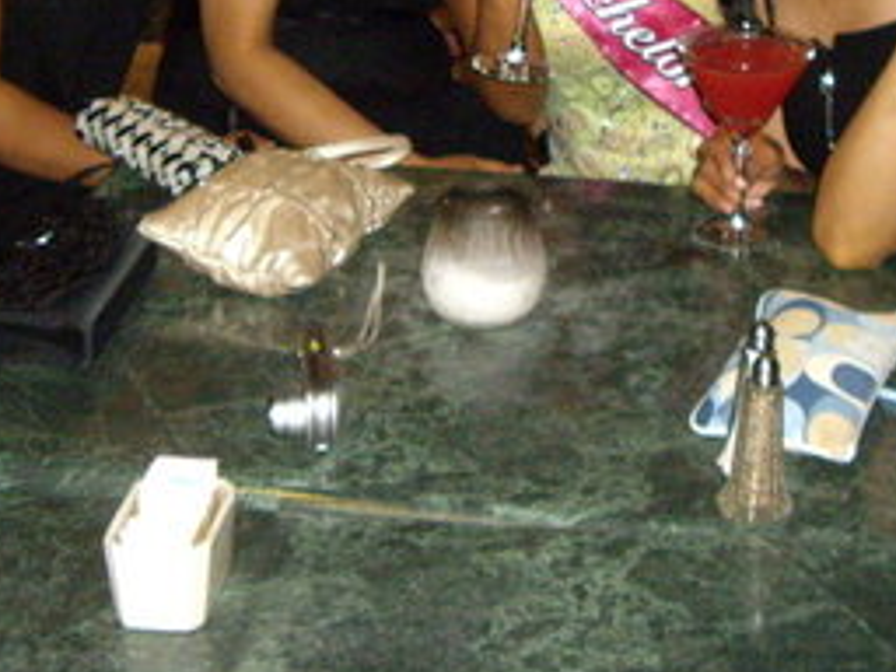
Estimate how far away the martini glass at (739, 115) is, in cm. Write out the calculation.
Edges: (768, 32), (702, 235)
Physical span ≈ 17.3 cm
Span in pixels = √((768 − 702)² + (235 − 32)²) = 213 px
Focal length ≈ 2460 px
Distance = focal length × physical span / span in pixels = 2460 × 17.3 / 213 = 199.8 cm
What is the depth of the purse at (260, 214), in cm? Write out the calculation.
Edges: (140, 231), (411, 187)
Physical span ≈ 22.5 cm
Span in pixels = √((411 − 140)² + (231 − 187)²) = 275 px
Distance = focal length × physical span / span in pixels = 2460 × 22.5 / 275 = 201.3 cm
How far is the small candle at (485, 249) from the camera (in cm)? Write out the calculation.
Edges: (485, 187), (485, 330)
Physical span ≈ 10.8 cm
Span in pixels = 330 − 187 = 143 px
Distance = focal length × physical span / span in pixels = 2460 × 10.8 / 143 = 185.8 cm
